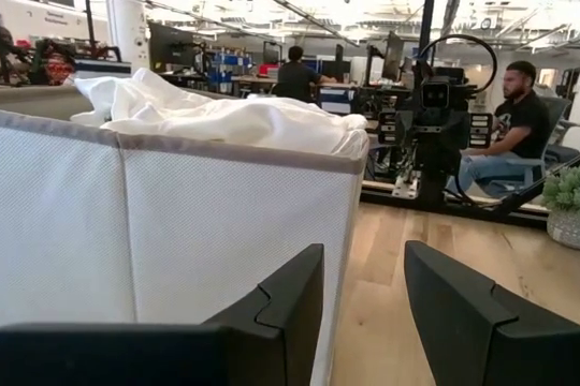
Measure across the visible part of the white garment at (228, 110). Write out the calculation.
Actual size ≈ 25.7 cm
Edge pixels: (85, 96), (365, 124)
Apparent size = √((365 - 85)² + (124 - 96)²) = 281 px
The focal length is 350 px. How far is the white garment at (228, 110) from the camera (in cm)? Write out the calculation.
Distance from the camera = focal length × actual size / apparent size = 350 × 25.7 / 281 = 32.0 cm
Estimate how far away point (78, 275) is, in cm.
23.9
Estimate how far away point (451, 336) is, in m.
0.077
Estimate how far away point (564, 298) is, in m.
0.488
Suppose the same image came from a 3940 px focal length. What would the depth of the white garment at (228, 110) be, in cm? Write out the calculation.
Distance from the camera = focal length × actual size / apparent size = 3940 × 25.7 / 281 = 360.3 cm
